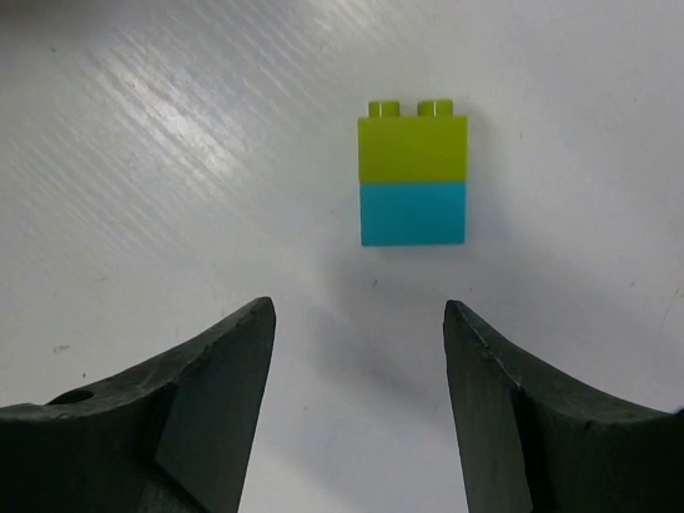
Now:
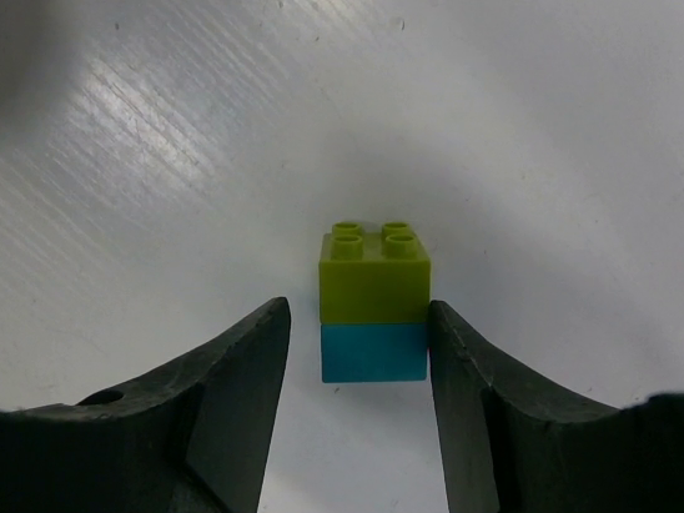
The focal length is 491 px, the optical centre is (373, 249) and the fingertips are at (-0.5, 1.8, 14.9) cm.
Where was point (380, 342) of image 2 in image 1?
[417, 200]
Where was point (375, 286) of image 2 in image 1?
[411, 144]
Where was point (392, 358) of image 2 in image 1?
[432, 219]
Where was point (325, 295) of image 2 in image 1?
[363, 154]
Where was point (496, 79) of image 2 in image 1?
out of view
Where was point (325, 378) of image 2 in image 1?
[364, 241]
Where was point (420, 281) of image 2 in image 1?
[456, 139]
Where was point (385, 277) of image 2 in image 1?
[421, 134]
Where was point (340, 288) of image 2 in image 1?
[378, 146]
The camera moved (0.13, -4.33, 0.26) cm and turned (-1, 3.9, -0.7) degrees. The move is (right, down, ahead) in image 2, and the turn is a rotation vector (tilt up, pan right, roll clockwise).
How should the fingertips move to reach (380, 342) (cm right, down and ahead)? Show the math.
Match in image 1: (417, 200)
Lens distortion: small
Corrected for the turn = (417, 200) rotated by (1, -3.9, 0.7) degrees = (384, 192)
Parallax in y = 192 - 342 = -150 px
Pixels from centre = 192 - 249 = -57 px
Depth = (focal length × move down - pixels from centre × move ahead) / parallax = (491 × (-4.33) - (-57) × 0.26) / (-150) = (-2126.03 - (-14.82)) / (-150) = -2111.21 / (-150) = 14.1 cm
Right of the camera = (x - centre x) × depth / focal length = (380 - 373) × 14.1 / 491 = 0.2 cm
Down from the camera = (y - centre y) × depth / focal length = (342 - 249) × 14.1 / 491 = 2.7 cm
Offset = (right, down, depth) - fingertips = (0.2, 2.7, 14.1) - (-0.5, 1.8, 14.9) = (0.7, 0.9, -0.8) cm
Is that point where the fingertips would close? yes
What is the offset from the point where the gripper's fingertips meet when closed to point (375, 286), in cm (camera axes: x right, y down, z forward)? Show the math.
Match in image 1: (411, 144)
Lens distortion: small
Corrected for the turn = (411, 144) rotated by (1, -3.9, 0.7) degrees = (379, 136)
Parallax in y = 136 - 286 = -150 px
Pixels from centre = 136 - 249 = -113 px
Depth = (focal length × move down - pixels from centre × move ahead) / parallax = (491 × (-4.33) - (-113) × 0.26) / (-150) = (-2126.03 - (-29.38)) / (-150) = -2096.65 / (-150) = 14.0 cm
Right of the camera = (x - centre x) × depth / focal length = (375 - 373) × 14.0 / 491 = 0.1 cm
Down from the camera = (y - centre y) × depth / focal length = (286 - 249) × 14.0 / 491 = 1.1 cm
Offset = (right, down, depth) - fingertips = (0.1, 1.1, 14.0) - (-0.5, 1.8, 14.9) = (0.6, -0.7, -0.9) cm
Is that point where the fingertips would close? maybe
